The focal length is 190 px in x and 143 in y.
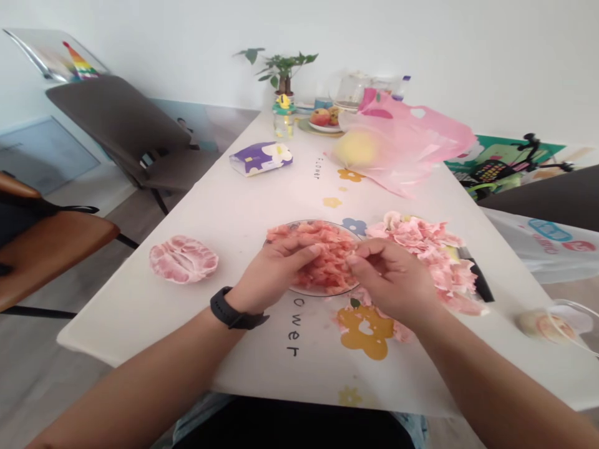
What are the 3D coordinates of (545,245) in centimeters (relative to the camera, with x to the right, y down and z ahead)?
(73.8, 8.4, 58.0)

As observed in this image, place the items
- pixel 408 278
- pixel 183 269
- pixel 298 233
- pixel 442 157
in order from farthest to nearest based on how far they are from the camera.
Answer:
pixel 442 157 > pixel 298 233 > pixel 183 269 > pixel 408 278

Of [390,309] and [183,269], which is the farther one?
[183,269]

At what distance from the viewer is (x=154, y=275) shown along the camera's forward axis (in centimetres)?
31.7

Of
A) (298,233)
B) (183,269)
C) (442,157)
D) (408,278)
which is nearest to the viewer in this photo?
(408,278)

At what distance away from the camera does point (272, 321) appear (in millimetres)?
304

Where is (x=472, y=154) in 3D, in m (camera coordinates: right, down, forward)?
(1.139, -0.610, 1.274)

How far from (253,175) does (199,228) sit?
267 mm

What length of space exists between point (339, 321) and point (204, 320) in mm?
205

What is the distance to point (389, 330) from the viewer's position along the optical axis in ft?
1.004

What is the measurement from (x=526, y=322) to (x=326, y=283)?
0.344 metres

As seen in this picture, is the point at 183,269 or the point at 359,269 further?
the point at 183,269

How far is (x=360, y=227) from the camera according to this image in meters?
0.462

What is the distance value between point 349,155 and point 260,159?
0.867 ft

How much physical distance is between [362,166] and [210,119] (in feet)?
3.862

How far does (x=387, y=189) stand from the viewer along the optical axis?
0.551m

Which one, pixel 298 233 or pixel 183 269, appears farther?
pixel 298 233

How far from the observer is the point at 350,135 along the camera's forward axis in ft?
1.866

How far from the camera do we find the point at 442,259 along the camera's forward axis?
1.189ft

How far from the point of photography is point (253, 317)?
0.230 metres

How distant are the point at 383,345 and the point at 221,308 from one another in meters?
0.257

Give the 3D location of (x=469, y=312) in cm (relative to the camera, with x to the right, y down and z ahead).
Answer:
(26.7, 18.2, 30.3)

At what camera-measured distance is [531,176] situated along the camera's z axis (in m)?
1.381
